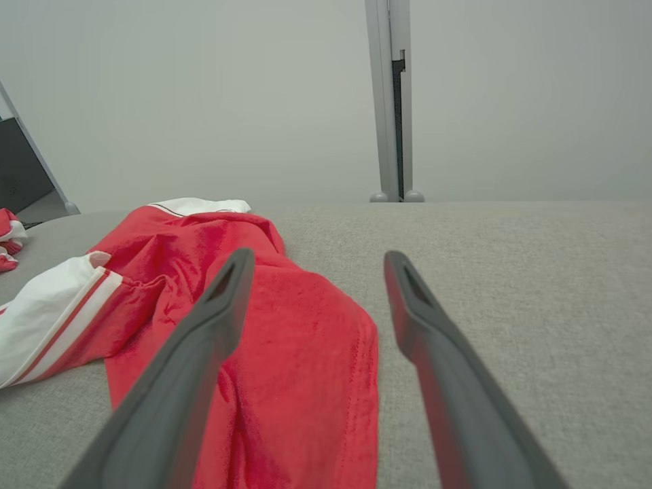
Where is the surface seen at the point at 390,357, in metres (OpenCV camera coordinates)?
(0.038, 0.068, 0.199)

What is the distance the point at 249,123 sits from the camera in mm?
671

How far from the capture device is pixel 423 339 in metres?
0.077

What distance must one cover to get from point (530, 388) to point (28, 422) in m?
0.301

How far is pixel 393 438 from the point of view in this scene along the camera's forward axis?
0.163m

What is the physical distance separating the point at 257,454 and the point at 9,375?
0.188 m

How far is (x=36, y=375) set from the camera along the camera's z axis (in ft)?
0.721

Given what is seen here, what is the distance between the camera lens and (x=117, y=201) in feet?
3.009

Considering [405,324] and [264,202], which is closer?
[405,324]

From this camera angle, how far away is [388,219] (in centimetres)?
35.4

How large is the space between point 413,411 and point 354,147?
21.28 inches

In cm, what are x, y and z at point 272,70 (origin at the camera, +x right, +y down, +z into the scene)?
(-9.8, -31.9, 60.1)

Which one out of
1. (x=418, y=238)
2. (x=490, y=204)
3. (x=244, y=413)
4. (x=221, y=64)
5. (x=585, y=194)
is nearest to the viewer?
(x=244, y=413)

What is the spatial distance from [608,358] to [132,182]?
97.9cm

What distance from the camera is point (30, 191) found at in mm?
1757

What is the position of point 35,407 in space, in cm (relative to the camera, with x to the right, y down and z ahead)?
(-19.4, 10.9, 21.1)

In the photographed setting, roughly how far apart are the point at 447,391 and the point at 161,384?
55 millimetres

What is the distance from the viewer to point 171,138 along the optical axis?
2.452ft

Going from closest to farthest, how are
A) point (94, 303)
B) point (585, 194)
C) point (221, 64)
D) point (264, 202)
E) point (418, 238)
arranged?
1. point (94, 303)
2. point (418, 238)
3. point (585, 194)
4. point (221, 64)
5. point (264, 202)

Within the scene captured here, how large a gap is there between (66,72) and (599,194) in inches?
44.11

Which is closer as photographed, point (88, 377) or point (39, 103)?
point (88, 377)

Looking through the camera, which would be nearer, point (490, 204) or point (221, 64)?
point (490, 204)

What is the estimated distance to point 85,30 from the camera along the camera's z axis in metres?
0.657
